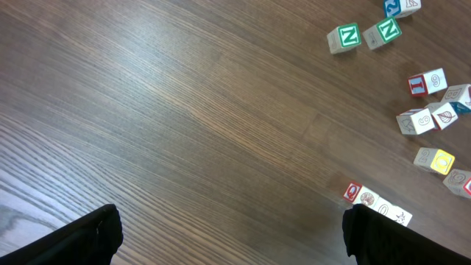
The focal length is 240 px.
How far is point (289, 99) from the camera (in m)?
0.348
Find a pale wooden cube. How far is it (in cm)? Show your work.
Position in the image: (434, 160)
Endpoints: (429, 171), (439, 149)
Span in the image = sqrt((439 - 429)**2 + (171 - 149)**2) = 24 px
Actual span ~ 3.3 cm
Distance from the camera = focal length * actual span / span in the image = 240 * 3.3 / 24 = 33.0 cm
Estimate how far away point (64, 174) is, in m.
0.324
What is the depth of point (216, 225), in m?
0.344
